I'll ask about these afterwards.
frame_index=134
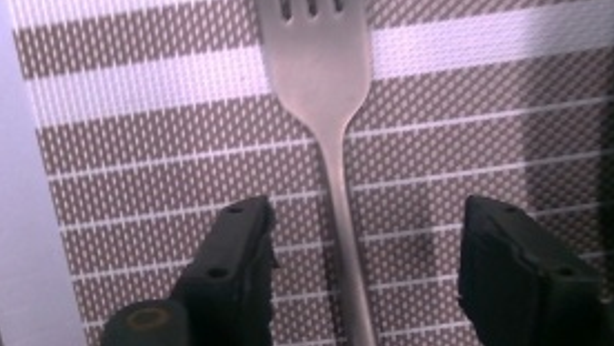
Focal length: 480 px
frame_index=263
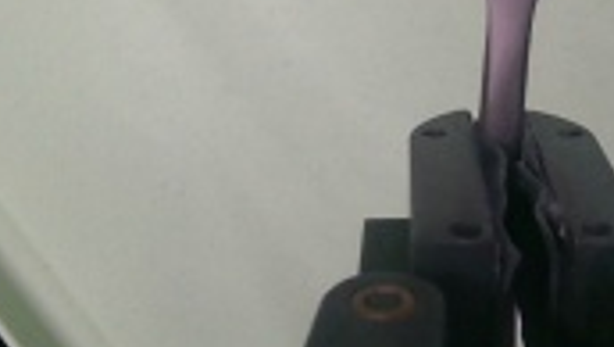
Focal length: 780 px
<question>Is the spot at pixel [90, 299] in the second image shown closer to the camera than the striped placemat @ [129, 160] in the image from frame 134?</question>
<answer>No</answer>
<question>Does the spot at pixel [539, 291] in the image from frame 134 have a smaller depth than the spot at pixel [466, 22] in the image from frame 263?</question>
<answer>Yes</answer>
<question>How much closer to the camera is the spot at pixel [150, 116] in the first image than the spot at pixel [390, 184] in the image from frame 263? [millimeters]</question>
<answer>93 mm</answer>
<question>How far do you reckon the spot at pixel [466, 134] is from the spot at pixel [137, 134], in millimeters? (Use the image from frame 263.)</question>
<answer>145 mm</answer>
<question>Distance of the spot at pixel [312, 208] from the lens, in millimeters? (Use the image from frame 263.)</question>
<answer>216 mm</answer>
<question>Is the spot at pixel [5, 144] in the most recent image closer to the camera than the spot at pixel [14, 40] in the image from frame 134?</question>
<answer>No</answer>
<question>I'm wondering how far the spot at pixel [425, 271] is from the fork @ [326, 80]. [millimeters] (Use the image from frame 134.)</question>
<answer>54 mm</answer>
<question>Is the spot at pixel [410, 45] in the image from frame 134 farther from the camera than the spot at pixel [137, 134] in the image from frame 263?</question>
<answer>No</answer>
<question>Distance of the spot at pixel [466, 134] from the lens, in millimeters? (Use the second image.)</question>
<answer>104 mm</answer>
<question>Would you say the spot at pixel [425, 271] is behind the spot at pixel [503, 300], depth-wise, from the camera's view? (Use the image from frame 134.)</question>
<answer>Yes</answer>
